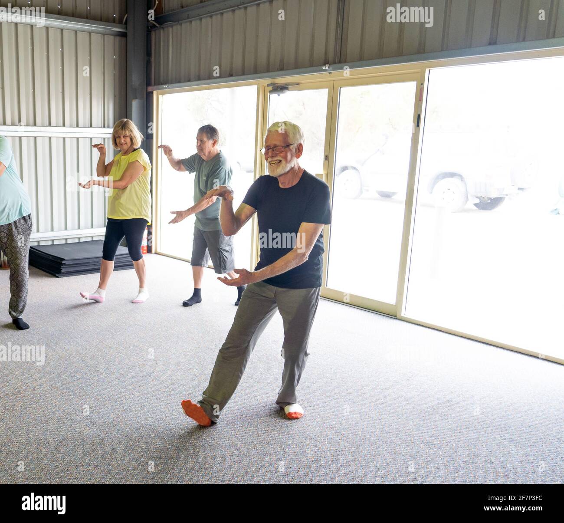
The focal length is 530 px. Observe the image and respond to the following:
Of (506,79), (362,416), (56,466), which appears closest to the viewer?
(56,466)

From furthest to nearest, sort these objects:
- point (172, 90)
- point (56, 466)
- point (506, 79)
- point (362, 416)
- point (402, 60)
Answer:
point (172, 90) → point (506, 79) → point (402, 60) → point (362, 416) → point (56, 466)

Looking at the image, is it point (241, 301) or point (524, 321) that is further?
point (524, 321)

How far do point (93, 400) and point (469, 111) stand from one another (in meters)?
4.78

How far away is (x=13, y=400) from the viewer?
9.99 ft

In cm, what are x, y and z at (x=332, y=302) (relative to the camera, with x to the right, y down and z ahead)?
(52, 42, 539)

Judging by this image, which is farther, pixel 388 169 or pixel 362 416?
pixel 388 169

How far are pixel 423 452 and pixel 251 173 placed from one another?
4.74m

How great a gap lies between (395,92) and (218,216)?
196 centimetres

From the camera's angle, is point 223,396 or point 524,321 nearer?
point 223,396

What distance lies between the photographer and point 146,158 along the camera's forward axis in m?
4.79

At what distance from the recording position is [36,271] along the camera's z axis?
20.4 feet

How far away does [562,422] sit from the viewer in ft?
10.1

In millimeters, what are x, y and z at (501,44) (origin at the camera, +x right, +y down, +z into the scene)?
(1622, -1602, 3879)

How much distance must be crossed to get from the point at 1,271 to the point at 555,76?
22.1ft

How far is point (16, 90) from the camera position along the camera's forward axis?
250 inches

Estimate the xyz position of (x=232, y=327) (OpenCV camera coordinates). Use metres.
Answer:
(-0.26, 0.35, 2.76)

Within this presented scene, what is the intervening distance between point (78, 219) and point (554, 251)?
19.9ft

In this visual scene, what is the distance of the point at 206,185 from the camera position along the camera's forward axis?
15.5ft

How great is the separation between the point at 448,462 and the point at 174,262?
497 centimetres

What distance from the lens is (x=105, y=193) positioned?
721 cm

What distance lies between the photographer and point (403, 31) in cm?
442

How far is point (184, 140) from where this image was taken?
7340 mm
